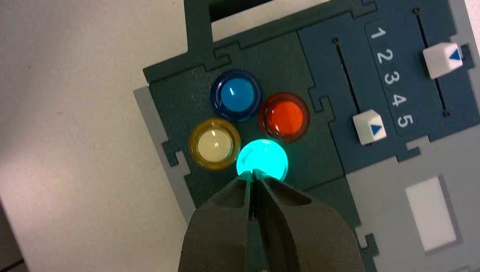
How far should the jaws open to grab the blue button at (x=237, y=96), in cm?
Maybe 2.0 cm.
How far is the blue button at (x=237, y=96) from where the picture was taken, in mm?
Its depth is about 144 mm.
